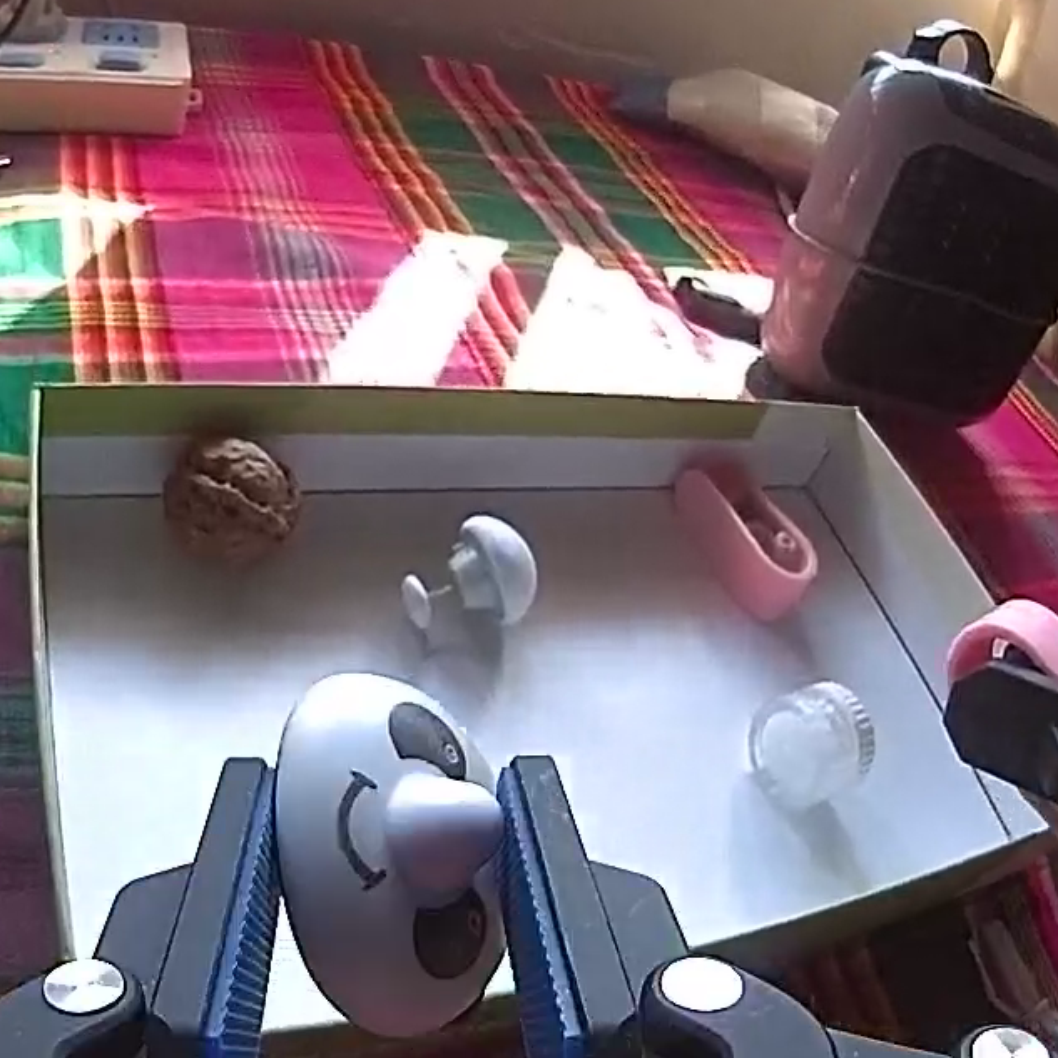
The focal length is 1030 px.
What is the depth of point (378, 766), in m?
0.115
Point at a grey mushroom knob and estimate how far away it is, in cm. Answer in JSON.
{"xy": [480, 582], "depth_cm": 23.4}
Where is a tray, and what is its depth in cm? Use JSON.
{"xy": [923, 545], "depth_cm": 27.0}
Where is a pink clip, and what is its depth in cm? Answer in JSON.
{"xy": [747, 537], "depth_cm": 26.6}
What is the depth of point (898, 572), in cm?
27.9
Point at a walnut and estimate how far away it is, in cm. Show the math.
Location: (233, 498)
Edge pixels: (167, 480), (299, 518)
Span in the image = √((299 − 167)² + (518 − 480)²) = 137 px
Physical span ≈ 3.1 cm
Depth = focal length × physical span ÷ span in the image = 1030 × 3.1 ÷ 137 = 23.3 cm
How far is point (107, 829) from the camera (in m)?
0.187
